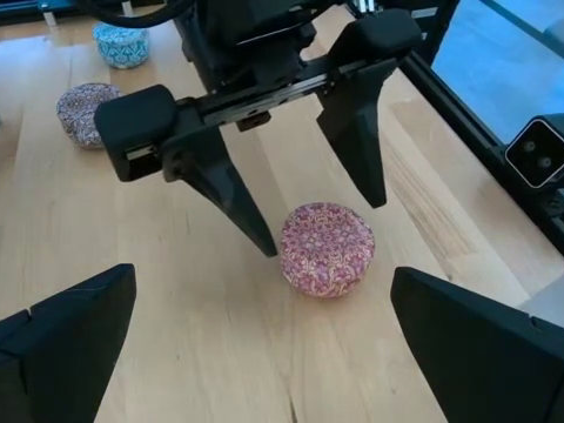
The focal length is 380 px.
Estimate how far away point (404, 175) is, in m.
0.34
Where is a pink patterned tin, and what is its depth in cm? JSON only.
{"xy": [326, 248], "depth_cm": 25.0}
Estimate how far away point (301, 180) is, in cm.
33.9
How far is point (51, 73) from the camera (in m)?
0.45
